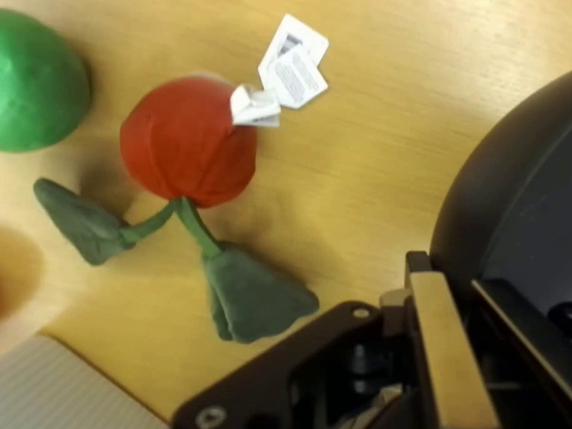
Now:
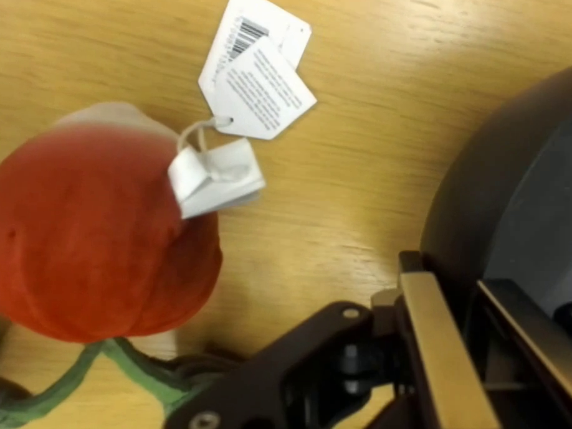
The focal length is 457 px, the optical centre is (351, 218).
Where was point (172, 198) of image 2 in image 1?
[229, 113]
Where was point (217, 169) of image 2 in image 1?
[256, 100]
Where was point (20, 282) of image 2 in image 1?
[147, 142]
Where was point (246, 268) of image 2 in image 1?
[273, 196]
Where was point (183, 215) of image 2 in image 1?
[233, 122]
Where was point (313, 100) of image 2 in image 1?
[325, 86]
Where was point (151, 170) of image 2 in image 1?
[221, 97]
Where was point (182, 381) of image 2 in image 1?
[220, 245]
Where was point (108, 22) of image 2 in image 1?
[213, 31]
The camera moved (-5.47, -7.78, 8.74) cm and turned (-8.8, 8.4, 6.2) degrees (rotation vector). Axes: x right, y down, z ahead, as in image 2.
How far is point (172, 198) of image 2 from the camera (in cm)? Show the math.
Match in image 1: (229, 113)
Lens distortion: small
Without the rotation = (229, 113) rotated by (8.8, -8.4, -6.2) degrees = (130, 47)
Disparity in y = 47 − 198 = -151 px
Pixels from centre = 47 − 218 = -171 px
Depth = (focal length × move down − pixels from centre × move ahead) ÷ disparity = (457 × (-7.78) − (-171) × 8.74) ÷ (-151) = (-3555.46 − (-1494.54)) ÷ (-151) = -2060.92 ÷ (-151) = 13.6 cm
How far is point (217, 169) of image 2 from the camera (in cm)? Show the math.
Match in image 1: (256, 100)
Lens distortion: small
Without the rotation = (256, 100) rotated by (8.8, -8.4, -6.2) degrees = (158, 30)
Disparity in y = 30 − 169 = -139 px
Pixels from centre = 30 − 218 = -188 px
Depth = (focal length × move down − pixels from centre × move ahead) ÷ disparity = (457 × (-7.78) − (-188) × 8.74) ÷ (-139) = (-3555.46 − (-1643.12)) ÷ (-139) = -1912.34 ÷ (-139) = 13.8 cm
